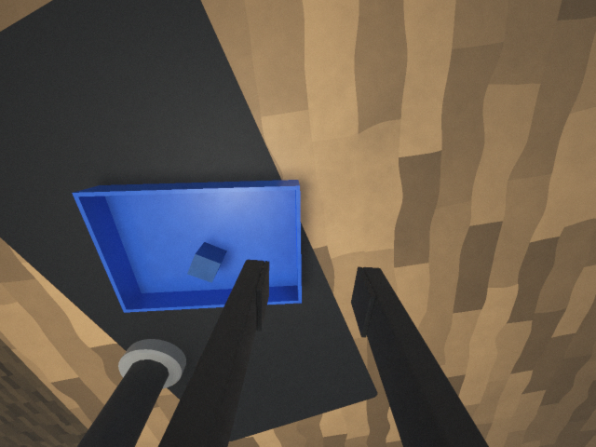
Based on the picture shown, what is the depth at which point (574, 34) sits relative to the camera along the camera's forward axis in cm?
20.4

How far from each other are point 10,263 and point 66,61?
253 millimetres

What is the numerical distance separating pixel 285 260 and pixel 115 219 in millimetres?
204

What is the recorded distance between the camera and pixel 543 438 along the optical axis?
51.1 centimetres

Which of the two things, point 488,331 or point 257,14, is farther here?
point 488,331

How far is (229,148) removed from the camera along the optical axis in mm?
226

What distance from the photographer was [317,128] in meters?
0.22

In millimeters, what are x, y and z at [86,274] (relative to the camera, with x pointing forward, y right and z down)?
(273, -272, 65)

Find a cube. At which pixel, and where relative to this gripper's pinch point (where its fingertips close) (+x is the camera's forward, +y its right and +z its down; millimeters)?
(207,262), offset (124, -110, 12)

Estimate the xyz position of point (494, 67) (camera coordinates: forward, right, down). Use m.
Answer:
(0.211, 0.194, -0.155)

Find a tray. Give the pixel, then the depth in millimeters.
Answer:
(179, 224), 252 millimeters

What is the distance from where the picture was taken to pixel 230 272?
11.05 inches

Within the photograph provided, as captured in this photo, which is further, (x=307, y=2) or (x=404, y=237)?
(x=404, y=237)

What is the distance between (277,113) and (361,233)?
171 millimetres

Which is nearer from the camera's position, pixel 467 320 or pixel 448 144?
pixel 448 144

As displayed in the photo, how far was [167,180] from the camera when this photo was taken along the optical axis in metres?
0.23

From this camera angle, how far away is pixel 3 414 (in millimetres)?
1290

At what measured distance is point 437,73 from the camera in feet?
0.69

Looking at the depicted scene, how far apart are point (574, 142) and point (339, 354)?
1.357ft
